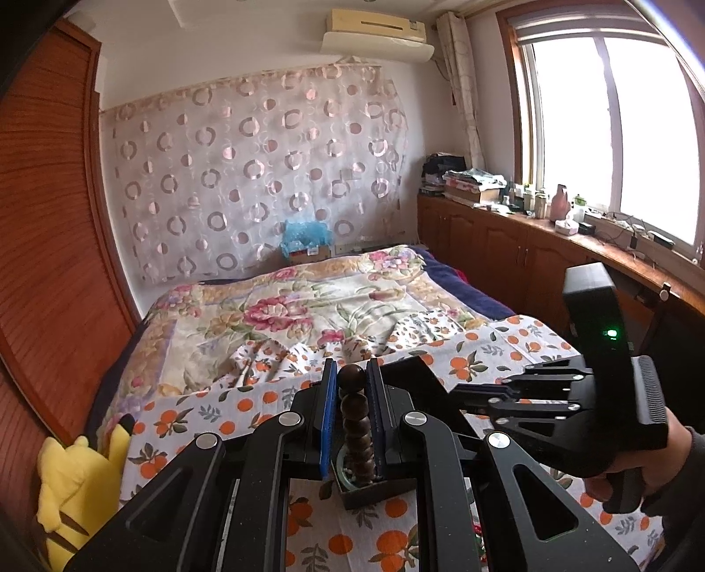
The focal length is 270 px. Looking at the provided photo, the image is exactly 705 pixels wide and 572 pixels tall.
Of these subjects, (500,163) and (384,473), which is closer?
(384,473)

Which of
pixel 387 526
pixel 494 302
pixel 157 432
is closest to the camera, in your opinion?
pixel 387 526

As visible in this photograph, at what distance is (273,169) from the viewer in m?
1.717

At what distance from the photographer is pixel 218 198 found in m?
1.658

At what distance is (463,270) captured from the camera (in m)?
1.830

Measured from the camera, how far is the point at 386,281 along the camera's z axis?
4.034 feet

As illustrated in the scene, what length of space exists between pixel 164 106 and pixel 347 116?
137.4 centimetres

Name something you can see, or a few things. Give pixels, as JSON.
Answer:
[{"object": "wooden bead bracelet", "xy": [356, 433]}]

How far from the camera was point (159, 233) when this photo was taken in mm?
1591

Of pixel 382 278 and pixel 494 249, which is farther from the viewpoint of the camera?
pixel 494 249

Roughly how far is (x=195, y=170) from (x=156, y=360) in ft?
4.679

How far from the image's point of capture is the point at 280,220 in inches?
75.49

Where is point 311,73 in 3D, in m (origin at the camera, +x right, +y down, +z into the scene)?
(-0.290, -1.641, 1.433)

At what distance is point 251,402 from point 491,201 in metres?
1.816

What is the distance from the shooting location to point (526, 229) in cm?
121.1

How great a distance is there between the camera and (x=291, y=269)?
1366mm

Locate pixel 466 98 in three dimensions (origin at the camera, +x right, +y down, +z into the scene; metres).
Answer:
(0.867, -1.529, 1.493)

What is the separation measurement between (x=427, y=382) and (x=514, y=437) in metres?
0.155
